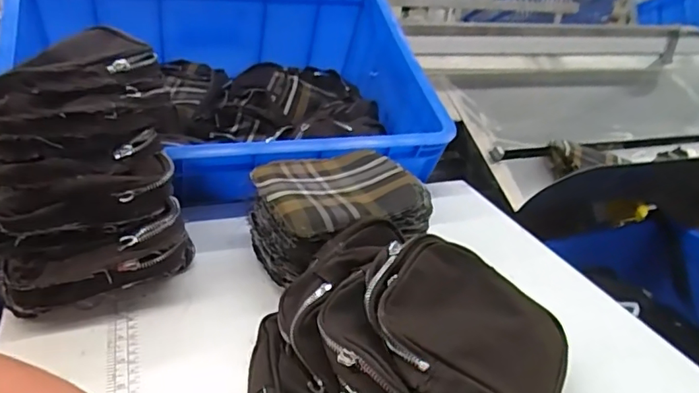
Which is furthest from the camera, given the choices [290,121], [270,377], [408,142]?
[290,121]

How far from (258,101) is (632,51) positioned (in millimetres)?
1039

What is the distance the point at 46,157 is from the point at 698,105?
1468mm

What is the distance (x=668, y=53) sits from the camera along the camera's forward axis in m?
1.338

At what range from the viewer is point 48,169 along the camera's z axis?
0.409 meters

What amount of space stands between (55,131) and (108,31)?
156 mm

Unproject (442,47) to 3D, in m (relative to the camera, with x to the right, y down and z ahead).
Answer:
(0.203, -0.327, 1.144)

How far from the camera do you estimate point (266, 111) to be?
0.776 meters

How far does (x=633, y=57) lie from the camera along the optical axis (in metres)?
1.330

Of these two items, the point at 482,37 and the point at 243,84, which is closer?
the point at 243,84

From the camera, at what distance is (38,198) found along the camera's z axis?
0.403 m

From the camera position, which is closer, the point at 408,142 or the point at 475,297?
the point at 475,297

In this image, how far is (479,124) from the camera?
1011 millimetres

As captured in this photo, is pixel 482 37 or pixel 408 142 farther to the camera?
pixel 482 37

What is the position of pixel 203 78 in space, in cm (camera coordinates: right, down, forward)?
(-22.5, -18.2, 80.6)

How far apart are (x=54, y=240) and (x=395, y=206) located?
288 millimetres

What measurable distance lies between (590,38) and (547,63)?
0.433ft

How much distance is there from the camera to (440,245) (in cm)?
41.3

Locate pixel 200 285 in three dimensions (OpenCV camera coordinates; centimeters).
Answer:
(-13.7, 8.2, 47.9)

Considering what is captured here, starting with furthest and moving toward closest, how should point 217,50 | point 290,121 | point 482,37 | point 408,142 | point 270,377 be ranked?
point 482,37 → point 217,50 → point 290,121 → point 408,142 → point 270,377

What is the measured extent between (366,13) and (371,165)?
0.418 metres

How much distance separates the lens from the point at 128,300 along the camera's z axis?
17.79 inches

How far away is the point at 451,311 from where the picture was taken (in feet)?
1.225
